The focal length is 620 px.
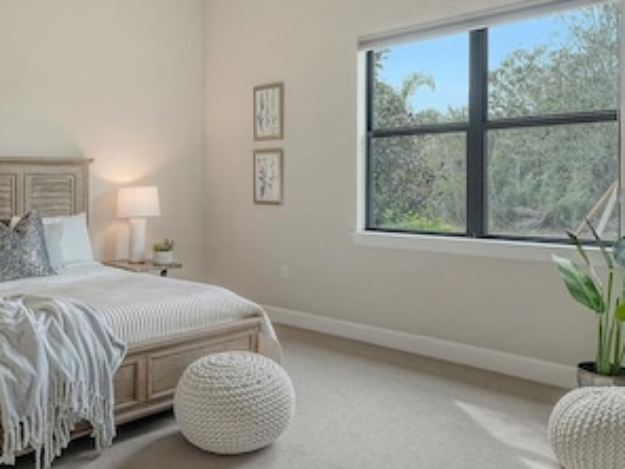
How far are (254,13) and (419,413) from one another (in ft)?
12.0

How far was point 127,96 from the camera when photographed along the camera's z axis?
17.2 ft

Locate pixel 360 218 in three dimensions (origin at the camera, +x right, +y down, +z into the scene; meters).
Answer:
(0.35, -0.13, 4.84)

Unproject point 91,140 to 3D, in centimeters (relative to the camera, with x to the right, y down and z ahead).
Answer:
(-188, -80, 502)

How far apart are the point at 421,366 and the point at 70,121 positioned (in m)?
3.30

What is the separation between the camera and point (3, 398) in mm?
2430

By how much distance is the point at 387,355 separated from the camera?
4.46m

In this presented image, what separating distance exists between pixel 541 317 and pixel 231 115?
10.4 ft

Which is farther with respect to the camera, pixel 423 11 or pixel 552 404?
pixel 423 11

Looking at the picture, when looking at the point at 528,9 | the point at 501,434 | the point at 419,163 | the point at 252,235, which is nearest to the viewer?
the point at 501,434

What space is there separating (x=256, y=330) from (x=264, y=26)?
9.59 feet

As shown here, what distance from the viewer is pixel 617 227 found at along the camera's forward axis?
370 centimetres

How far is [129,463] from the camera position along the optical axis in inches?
108

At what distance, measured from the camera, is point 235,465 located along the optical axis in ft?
8.96

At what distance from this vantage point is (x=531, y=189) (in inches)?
160

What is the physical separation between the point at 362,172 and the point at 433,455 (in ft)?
7.93

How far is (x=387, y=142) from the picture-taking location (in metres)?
4.77

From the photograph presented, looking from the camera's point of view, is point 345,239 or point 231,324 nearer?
point 231,324

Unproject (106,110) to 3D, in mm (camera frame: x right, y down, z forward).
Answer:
(-1786, -1068, 5096)

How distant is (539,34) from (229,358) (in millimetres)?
2780

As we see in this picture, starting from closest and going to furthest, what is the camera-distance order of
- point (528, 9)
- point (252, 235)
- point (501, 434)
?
point (501, 434)
point (528, 9)
point (252, 235)

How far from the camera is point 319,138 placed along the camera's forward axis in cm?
499

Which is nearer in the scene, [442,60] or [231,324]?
[231,324]
